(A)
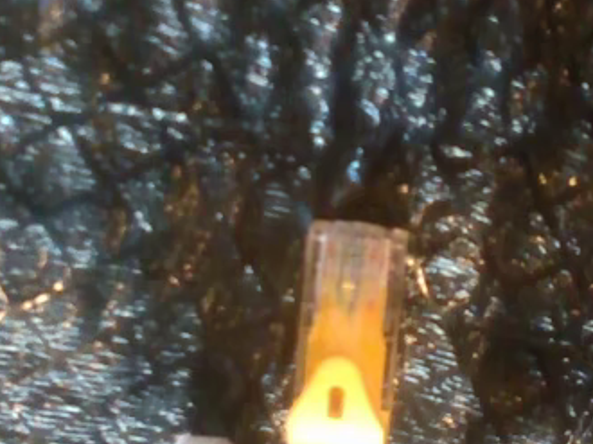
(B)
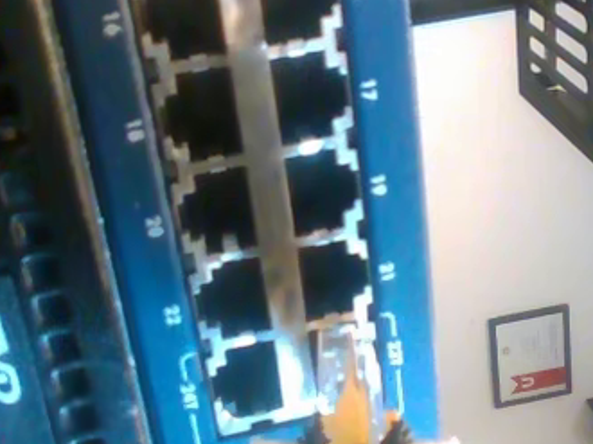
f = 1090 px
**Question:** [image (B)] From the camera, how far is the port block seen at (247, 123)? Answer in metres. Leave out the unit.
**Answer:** 0.145

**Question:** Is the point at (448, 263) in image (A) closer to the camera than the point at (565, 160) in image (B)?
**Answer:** Yes.

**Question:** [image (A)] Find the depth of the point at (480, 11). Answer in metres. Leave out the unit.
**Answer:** 0.121

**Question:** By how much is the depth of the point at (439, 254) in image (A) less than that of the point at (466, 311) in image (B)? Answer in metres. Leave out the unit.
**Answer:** 4.988

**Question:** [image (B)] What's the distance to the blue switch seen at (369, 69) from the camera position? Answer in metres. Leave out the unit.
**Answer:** 0.144

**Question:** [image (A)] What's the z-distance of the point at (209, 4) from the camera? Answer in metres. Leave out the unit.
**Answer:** 0.119

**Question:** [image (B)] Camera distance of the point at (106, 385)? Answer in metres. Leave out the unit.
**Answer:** 0.145

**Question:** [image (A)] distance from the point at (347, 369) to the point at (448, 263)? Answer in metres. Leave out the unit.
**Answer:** 0.019

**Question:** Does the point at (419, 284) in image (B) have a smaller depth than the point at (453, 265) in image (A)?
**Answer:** No.

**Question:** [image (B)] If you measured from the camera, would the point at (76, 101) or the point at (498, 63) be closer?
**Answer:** point at (76, 101)

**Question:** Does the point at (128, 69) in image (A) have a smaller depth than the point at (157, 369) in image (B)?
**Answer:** Yes.

